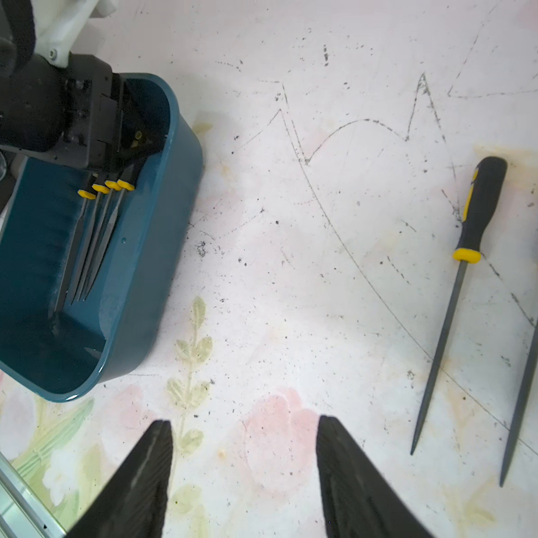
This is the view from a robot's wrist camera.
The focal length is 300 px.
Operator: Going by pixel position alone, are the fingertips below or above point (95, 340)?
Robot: below
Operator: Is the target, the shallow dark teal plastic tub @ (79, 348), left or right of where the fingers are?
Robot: left
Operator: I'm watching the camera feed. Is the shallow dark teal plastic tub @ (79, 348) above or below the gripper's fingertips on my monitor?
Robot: above
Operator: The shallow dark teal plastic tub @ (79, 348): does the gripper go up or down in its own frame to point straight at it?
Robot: down
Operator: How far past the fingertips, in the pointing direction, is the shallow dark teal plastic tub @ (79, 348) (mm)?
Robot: 165 millimeters
